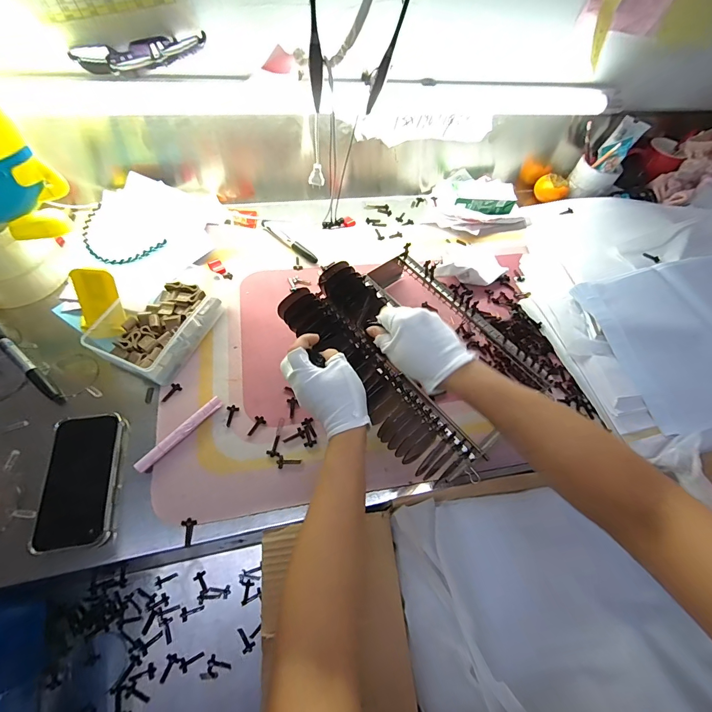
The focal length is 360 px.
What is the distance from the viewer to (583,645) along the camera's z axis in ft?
1.404

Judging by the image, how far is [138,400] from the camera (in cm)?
49.7

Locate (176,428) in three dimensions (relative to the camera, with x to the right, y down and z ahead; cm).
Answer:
(-23.2, 9.4, 47.1)

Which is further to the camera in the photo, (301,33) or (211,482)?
(301,33)

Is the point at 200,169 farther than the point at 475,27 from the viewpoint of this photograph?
Yes

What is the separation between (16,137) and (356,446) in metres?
0.529

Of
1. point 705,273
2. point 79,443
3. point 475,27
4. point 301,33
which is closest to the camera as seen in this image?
point 79,443

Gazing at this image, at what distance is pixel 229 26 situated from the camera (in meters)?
0.504

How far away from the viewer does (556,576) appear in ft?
1.549

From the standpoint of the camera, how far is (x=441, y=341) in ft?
1.345

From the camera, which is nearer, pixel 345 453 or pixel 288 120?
pixel 345 453

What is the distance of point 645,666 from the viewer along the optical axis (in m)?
0.417

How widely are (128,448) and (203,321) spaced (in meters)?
0.197

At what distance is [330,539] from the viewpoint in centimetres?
32.9

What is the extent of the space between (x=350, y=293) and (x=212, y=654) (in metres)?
0.512

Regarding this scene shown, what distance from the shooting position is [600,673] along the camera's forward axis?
0.411 meters

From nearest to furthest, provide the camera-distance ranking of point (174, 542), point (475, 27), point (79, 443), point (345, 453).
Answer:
point (345, 453)
point (174, 542)
point (79, 443)
point (475, 27)

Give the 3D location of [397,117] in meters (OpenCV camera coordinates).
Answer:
(0.074, -0.428, 0.653)

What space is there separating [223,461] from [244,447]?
30 mm

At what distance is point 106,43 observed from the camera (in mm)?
490

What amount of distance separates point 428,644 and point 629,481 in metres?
0.251

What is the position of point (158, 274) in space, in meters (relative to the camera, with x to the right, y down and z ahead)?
(-0.327, -0.136, 0.602)

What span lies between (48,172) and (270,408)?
415 mm
